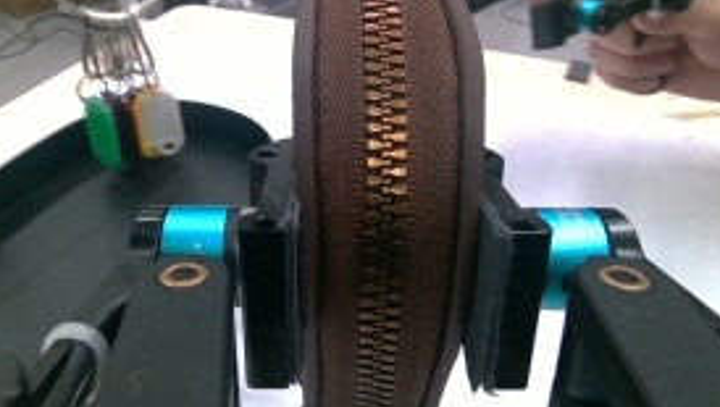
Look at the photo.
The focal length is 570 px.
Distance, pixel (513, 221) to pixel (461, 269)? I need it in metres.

Estimated: 0.012 metres.

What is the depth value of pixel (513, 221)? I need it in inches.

3.1 inches.

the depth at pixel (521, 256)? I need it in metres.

Its depth is about 0.077 metres.

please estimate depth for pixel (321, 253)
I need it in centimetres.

Pixel (321, 253) sits about 8.4 centimetres away.

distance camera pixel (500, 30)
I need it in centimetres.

Pixel (500, 30) sits about 229.8 centimetres away.

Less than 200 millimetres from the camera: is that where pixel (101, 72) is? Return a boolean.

false

